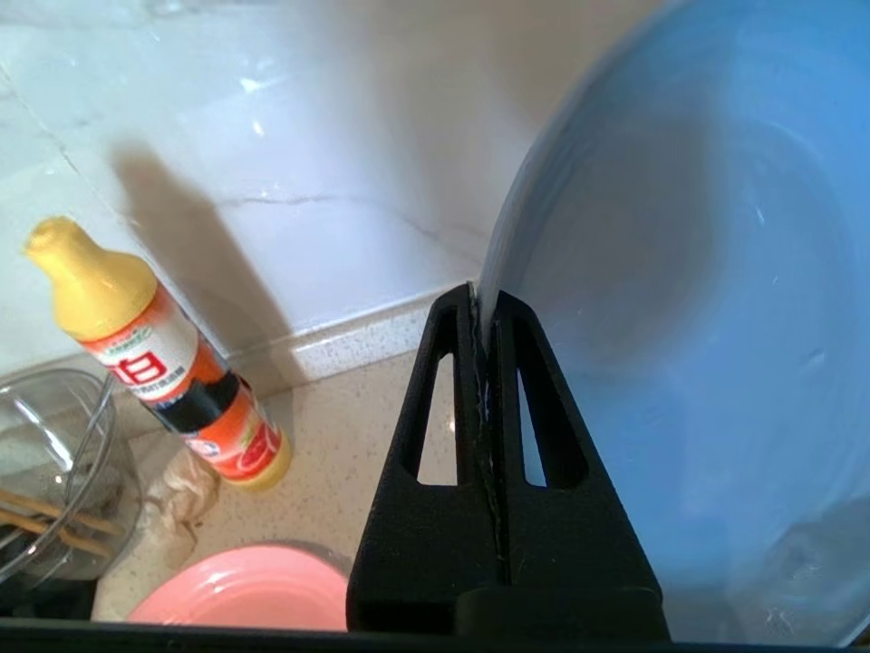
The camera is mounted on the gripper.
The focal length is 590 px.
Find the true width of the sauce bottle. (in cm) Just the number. 5.0
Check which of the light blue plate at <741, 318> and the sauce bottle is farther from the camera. sauce bottle
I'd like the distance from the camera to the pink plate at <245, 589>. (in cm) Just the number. 38.7
